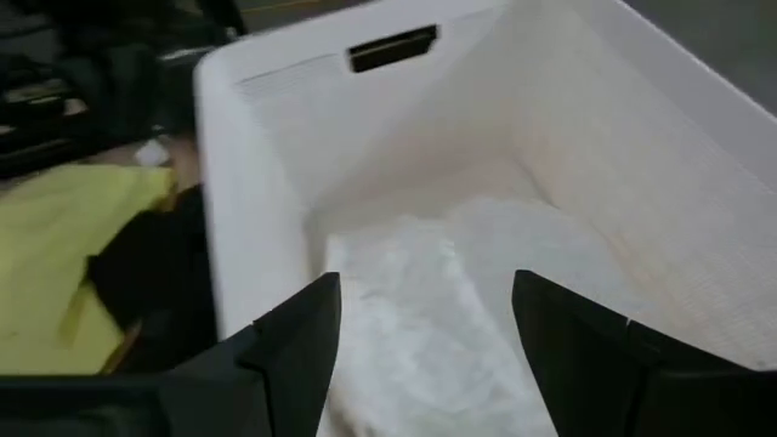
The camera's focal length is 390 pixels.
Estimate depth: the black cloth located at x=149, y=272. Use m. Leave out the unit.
0.384

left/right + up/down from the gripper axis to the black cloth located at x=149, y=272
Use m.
left 0.255 / down 0.130

